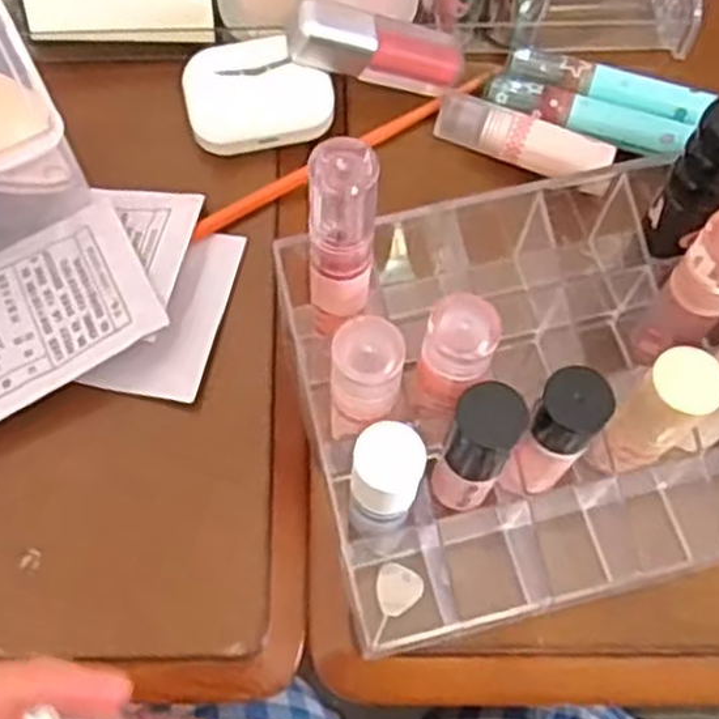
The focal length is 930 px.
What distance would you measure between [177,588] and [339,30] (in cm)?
20.8

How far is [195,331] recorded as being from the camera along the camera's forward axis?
1.113 ft

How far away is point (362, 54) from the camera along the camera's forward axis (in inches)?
13.76

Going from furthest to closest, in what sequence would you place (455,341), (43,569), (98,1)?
(98,1), (43,569), (455,341)

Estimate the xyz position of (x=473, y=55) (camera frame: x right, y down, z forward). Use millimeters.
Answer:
(49, -130, 390)

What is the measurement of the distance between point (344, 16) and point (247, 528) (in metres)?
0.19

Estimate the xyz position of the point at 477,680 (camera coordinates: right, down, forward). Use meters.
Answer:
(0.037, 0.102, 0.311)

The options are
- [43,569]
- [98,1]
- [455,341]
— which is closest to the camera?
[455,341]

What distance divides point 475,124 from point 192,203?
0.11m

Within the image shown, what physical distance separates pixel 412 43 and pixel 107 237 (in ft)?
0.47

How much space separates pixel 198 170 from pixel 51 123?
7.5 centimetres

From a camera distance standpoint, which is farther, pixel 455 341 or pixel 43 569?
pixel 43 569

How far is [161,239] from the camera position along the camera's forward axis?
34.4 cm

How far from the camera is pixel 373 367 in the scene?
0.25 m

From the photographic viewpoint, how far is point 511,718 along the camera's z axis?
36.4cm

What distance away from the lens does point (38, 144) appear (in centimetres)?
31.1

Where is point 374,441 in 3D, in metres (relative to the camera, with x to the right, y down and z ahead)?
(0.004, 0.021, 0.249)

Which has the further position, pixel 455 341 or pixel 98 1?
pixel 98 1

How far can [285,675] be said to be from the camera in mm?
312

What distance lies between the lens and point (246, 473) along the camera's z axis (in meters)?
0.33

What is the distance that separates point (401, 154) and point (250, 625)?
0.19m

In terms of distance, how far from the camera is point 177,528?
0.32 meters
